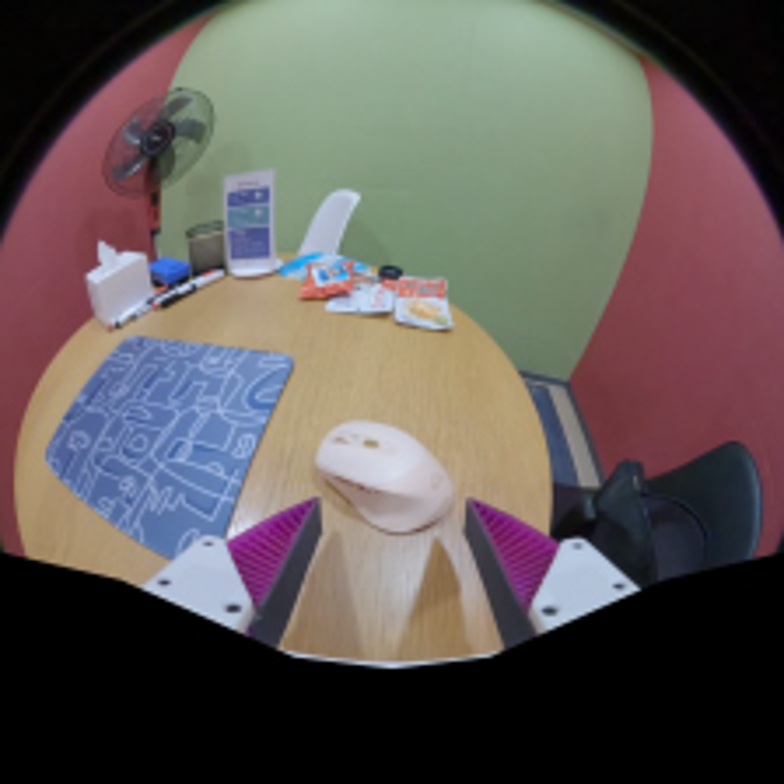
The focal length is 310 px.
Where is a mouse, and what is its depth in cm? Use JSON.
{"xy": [386, 477], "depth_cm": 20.3}
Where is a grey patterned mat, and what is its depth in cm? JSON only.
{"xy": [176, 428], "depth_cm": 23.9}
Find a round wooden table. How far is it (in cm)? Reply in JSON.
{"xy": [246, 299], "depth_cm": 43.4}
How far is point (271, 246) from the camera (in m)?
0.469
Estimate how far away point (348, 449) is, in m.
0.223
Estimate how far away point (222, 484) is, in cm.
21.1
